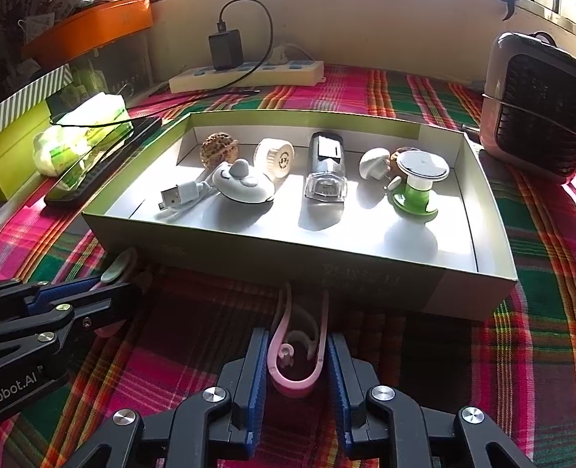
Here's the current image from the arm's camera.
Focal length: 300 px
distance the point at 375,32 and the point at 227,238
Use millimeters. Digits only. 496
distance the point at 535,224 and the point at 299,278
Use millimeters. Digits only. 193
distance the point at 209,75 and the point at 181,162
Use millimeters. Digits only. 255
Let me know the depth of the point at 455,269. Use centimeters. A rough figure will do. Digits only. 11
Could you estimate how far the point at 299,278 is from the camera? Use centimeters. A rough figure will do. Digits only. 14
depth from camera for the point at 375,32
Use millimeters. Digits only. 422
